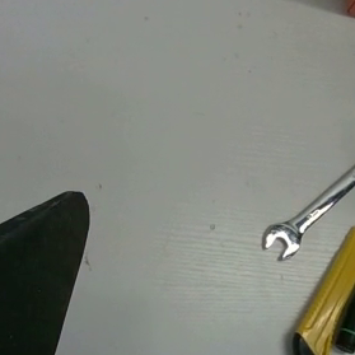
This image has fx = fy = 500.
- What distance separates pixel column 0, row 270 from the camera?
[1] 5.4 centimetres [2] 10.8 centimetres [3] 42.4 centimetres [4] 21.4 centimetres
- 2
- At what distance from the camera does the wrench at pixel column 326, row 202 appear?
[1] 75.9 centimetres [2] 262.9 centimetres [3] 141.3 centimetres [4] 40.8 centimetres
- 4
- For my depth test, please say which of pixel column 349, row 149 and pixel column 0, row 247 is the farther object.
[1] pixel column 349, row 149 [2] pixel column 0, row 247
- 1
